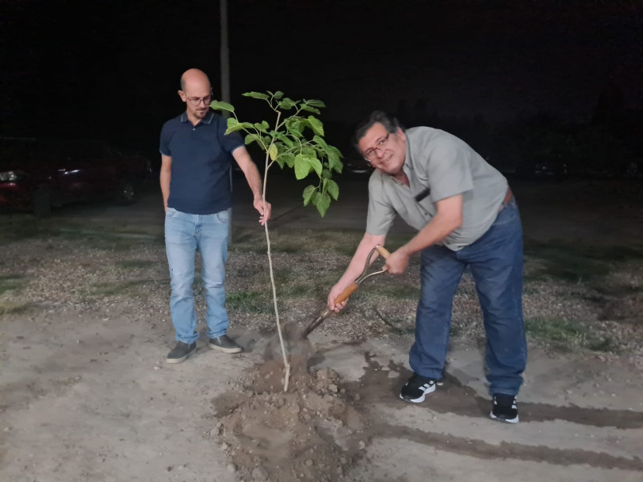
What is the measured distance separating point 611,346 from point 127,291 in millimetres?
4232

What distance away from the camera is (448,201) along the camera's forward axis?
2.72 m

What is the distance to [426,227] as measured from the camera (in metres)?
2.79

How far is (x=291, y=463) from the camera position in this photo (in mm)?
2680

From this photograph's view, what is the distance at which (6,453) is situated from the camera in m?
2.74

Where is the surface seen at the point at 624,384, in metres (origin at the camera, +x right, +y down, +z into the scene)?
(1.92, 0.91, 3.56)

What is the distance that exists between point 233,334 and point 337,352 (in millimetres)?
864

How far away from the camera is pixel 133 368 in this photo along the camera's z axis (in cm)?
373

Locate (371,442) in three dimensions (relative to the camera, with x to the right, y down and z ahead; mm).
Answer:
(258, 1042, 2908)

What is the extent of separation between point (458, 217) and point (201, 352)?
215 centimetres

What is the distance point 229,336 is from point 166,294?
1.27 meters

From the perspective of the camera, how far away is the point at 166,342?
4164mm

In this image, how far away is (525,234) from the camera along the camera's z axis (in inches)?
366

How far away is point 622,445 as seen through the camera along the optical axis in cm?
288

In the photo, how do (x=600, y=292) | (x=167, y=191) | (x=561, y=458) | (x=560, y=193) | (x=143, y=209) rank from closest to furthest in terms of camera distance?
(x=561, y=458)
(x=167, y=191)
(x=600, y=292)
(x=143, y=209)
(x=560, y=193)

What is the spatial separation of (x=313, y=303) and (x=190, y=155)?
2.08m

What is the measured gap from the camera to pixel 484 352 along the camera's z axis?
406 cm

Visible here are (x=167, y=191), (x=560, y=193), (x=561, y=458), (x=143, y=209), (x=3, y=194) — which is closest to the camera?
(x=561, y=458)

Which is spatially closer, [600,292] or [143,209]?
[600,292]

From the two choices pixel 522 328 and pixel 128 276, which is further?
pixel 128 276

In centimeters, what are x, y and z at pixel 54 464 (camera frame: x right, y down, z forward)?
(-127, 106, 267)

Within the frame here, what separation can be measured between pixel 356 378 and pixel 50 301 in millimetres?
3056

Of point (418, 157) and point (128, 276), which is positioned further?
point (128, 276)
